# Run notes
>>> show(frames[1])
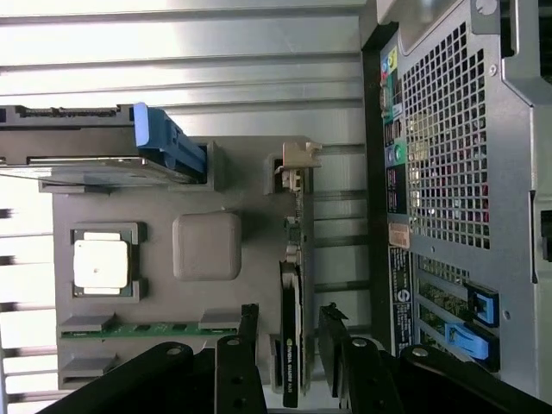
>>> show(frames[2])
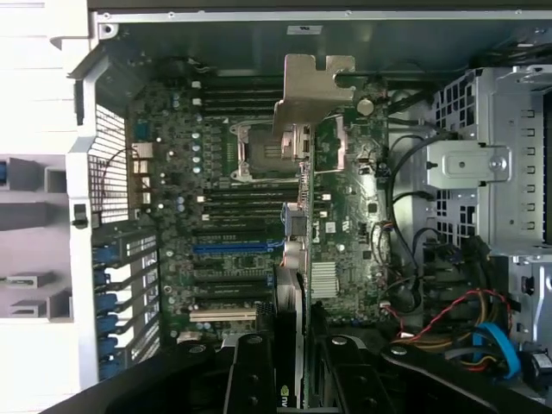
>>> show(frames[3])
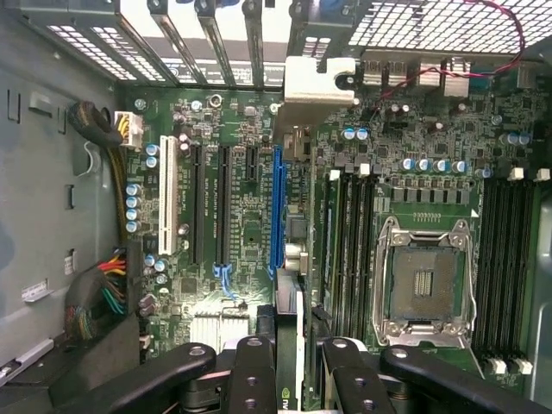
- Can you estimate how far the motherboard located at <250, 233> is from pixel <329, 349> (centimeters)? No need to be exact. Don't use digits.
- seventeen centimetres
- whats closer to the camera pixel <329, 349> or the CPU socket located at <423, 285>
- pixel <329, 349>
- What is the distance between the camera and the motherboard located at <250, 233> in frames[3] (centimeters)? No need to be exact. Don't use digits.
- twenty-six centimetres
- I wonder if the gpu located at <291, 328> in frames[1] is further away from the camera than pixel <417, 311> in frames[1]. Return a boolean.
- false
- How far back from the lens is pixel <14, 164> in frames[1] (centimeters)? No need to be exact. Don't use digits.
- thirteen centimetres
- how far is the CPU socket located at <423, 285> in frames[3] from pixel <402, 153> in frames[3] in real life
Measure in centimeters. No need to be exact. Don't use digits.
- ten centimetres
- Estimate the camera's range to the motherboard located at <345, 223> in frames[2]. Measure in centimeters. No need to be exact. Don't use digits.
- forty-two centimetres
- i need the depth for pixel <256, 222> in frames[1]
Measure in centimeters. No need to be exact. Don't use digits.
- twenty-nine centimetres
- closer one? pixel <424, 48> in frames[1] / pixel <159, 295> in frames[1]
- pixel <424, 48> in frames[1]
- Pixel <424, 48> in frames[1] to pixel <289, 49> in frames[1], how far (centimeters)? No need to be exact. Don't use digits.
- twelve centimetres
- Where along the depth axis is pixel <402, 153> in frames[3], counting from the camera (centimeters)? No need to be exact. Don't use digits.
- twenty-six centimetres
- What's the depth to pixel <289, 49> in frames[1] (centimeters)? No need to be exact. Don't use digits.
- twenty-nine centimetres
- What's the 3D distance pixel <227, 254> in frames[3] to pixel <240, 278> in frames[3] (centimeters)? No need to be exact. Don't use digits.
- two centimetres
